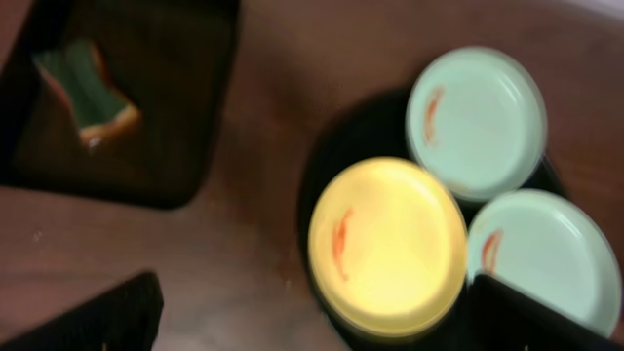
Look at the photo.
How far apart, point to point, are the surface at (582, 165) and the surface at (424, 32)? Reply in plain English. Roughly 30.5 centimetres.
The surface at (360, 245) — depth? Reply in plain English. 35.3 centimetres from the camera.
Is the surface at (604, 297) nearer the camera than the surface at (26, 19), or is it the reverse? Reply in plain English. I'd say the surface at (26, 19).
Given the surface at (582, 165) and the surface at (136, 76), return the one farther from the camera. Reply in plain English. The surface at (582, 165) is farther.
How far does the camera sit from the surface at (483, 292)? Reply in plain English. 8.8 centimetres from the camera.
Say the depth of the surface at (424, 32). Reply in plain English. It's about 45.7 centimetres away.
